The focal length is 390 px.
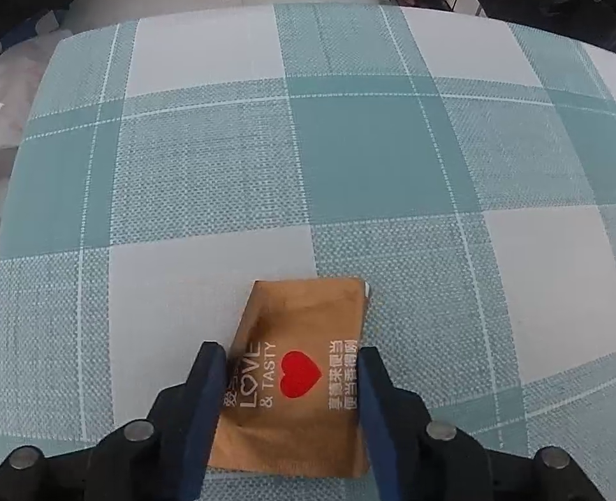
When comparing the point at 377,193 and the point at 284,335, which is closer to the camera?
the point at 284,335

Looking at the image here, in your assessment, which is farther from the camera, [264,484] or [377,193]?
[377,193]

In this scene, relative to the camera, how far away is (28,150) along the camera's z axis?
147mm

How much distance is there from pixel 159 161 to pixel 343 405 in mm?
114

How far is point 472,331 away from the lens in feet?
0.438

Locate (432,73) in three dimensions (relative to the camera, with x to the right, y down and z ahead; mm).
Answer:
(63, -88, 176)

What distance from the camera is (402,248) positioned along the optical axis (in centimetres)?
14.2

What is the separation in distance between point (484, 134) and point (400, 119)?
42 millimetres

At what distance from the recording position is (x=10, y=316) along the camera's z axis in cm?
12.0

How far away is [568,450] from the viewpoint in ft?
0.389

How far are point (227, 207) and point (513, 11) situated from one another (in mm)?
480

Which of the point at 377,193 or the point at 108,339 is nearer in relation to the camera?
the point at 108,339

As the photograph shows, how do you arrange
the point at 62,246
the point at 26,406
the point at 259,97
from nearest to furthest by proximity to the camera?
the point at 26,406, the point at 62,246, the point at 259,97

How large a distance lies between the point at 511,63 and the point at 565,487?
21.3 centimetres

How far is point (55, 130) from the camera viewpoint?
0.151 m

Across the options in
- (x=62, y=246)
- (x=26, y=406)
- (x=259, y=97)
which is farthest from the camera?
(x=259, y=97)

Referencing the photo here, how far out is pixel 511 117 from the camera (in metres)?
0.171

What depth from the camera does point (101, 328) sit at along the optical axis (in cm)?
12.3

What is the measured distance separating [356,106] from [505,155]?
72mm

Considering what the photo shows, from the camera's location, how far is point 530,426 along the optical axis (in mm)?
122

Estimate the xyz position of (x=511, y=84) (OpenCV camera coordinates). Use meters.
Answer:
(0.111, -0.090, 0.180)

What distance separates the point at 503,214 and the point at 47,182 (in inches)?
7.69

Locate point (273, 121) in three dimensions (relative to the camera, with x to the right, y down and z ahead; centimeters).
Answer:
(-1.4, -5.4, 15.8)
